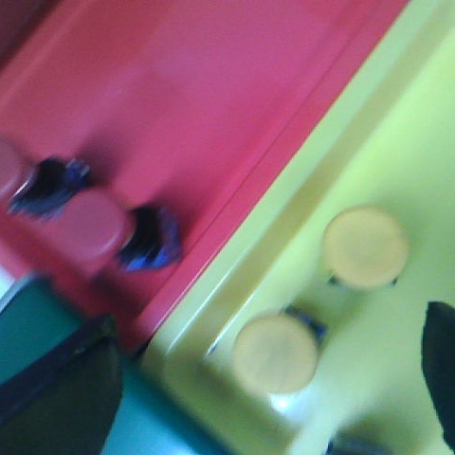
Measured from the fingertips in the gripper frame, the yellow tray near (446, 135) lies 106 millimetres right, 17 millimetres up and 189 millimetres forward.
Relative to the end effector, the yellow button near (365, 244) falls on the right.
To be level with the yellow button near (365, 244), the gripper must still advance 93 millimetres.
